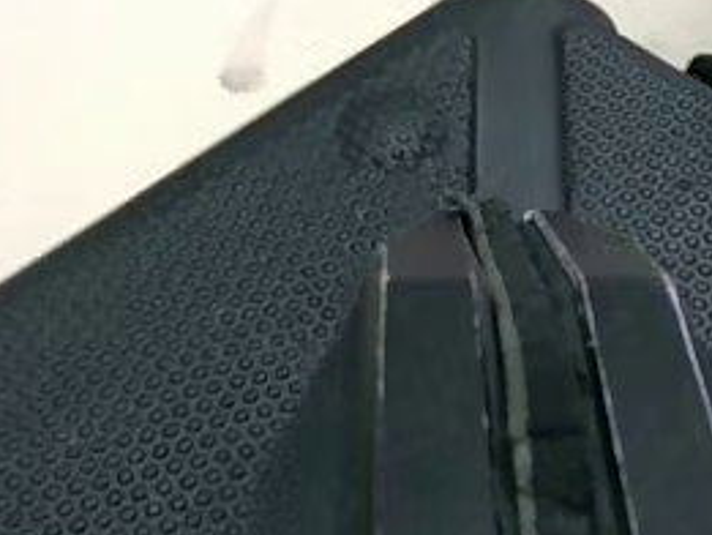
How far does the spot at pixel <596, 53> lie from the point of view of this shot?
11.1 centimeters.
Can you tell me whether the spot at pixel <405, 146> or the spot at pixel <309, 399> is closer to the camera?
The spot at pixel <309, 399>.
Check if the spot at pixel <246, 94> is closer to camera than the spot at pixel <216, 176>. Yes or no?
No.
